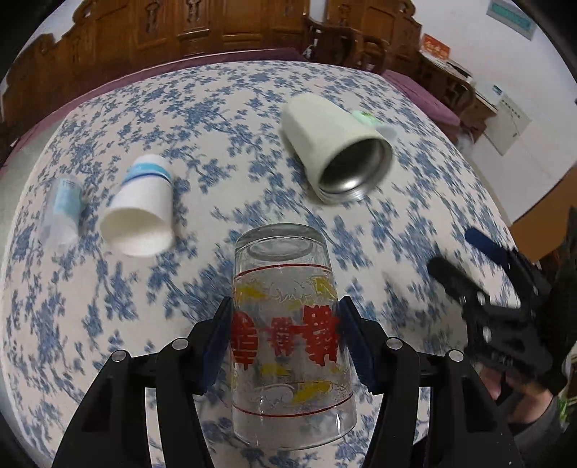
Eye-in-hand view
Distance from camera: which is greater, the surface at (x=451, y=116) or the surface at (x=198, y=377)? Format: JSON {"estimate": "surface at (x=451, y=116)"}
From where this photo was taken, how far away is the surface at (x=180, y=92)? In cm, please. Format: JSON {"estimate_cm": 32.6}
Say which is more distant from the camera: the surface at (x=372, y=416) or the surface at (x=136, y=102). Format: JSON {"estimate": "surface at (x=136, y=102)"}
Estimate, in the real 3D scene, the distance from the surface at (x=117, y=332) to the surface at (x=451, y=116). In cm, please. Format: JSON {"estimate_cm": 138.3}
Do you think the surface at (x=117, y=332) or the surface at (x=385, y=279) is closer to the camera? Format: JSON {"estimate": "surface at (x=117, y=332)"}
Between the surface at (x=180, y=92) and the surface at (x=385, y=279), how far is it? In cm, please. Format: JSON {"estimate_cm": 47.6}
